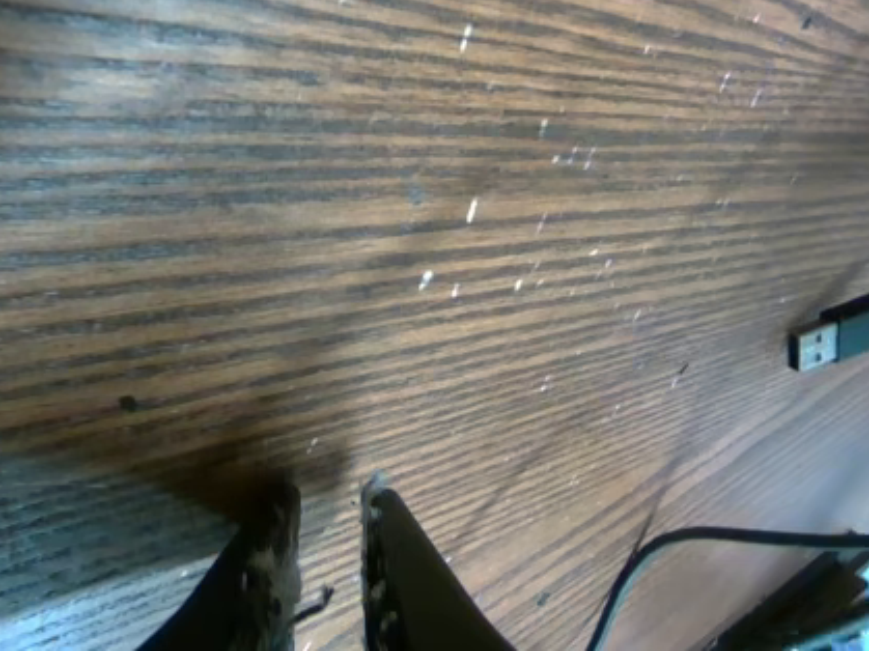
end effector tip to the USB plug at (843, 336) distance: 17.5 cm
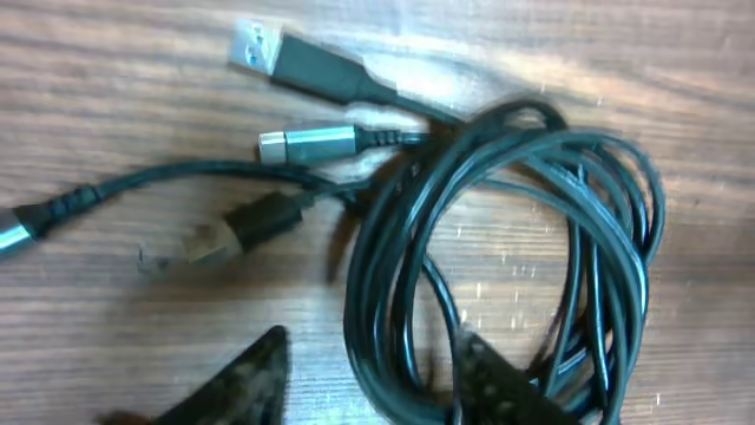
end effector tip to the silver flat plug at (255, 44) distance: 8.9 cm
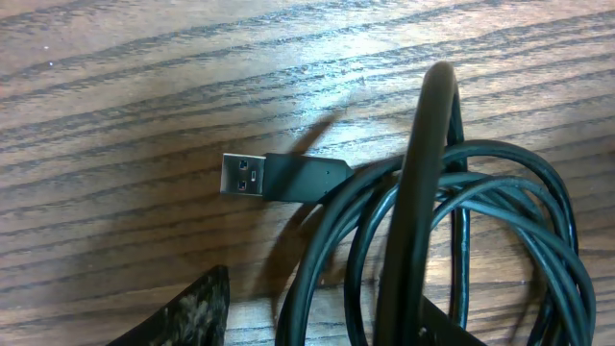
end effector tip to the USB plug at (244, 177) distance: 3.8 cm
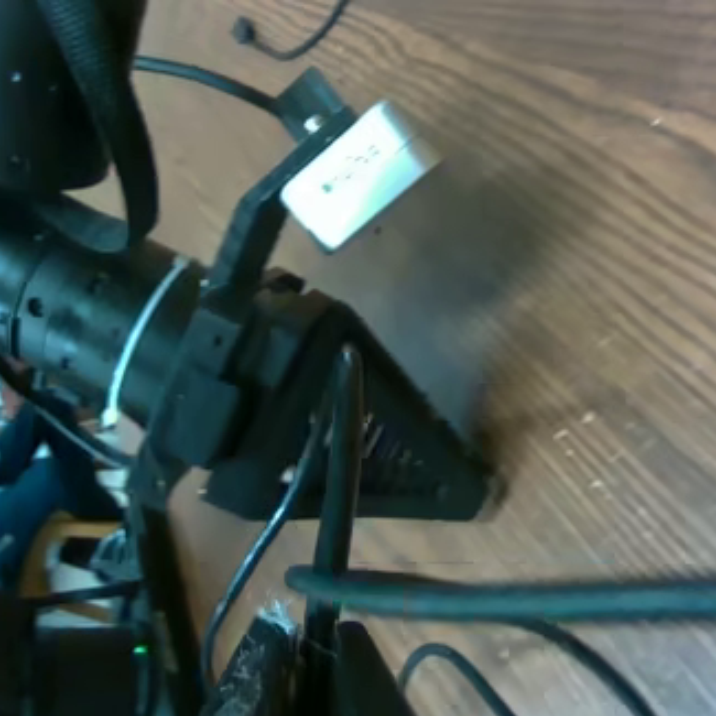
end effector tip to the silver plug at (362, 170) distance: 14.0 cm
